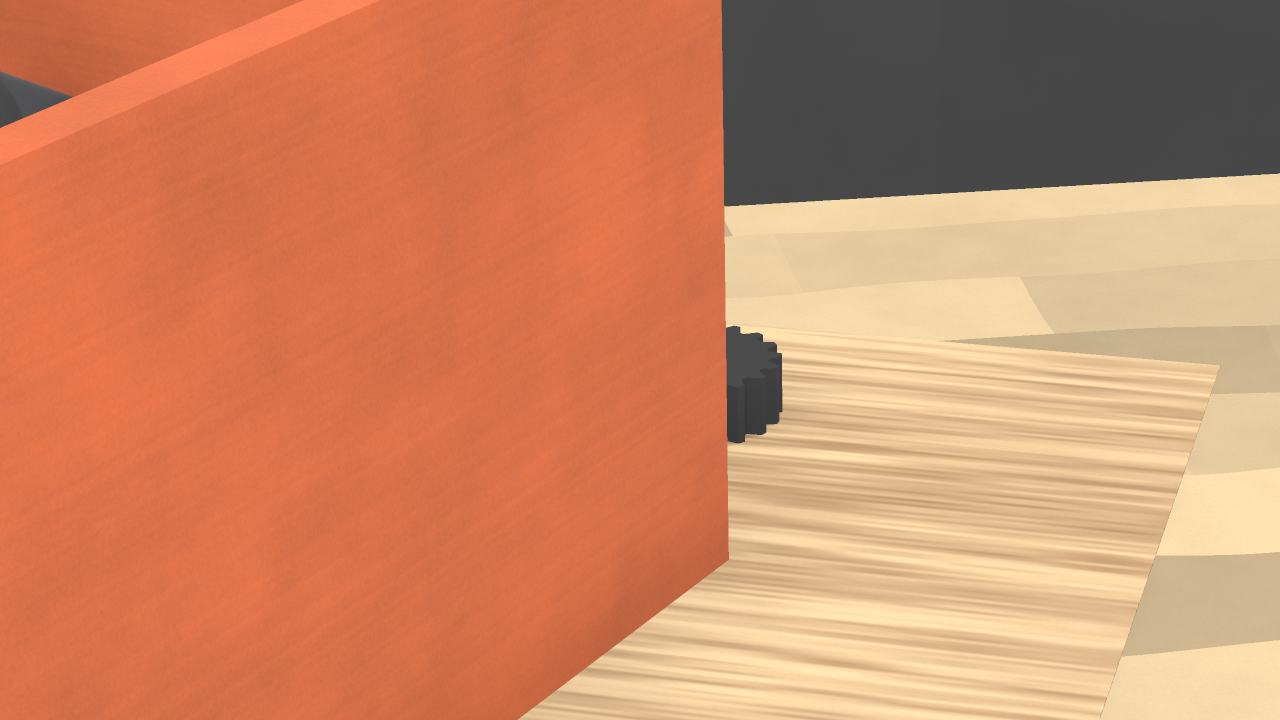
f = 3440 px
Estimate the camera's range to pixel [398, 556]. 0.687 m
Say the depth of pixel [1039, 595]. 0.790 m
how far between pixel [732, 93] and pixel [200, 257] 0.748 m
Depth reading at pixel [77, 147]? 0.579 m
